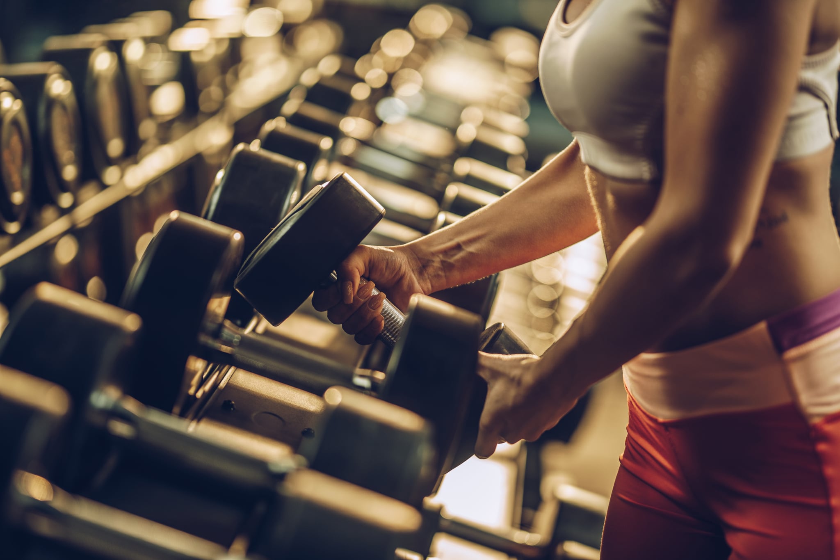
the black dumbbell at (322, 436) z-depth:
78.9 cm
the black dumbbell at (322, 436) len:
32.0 cm
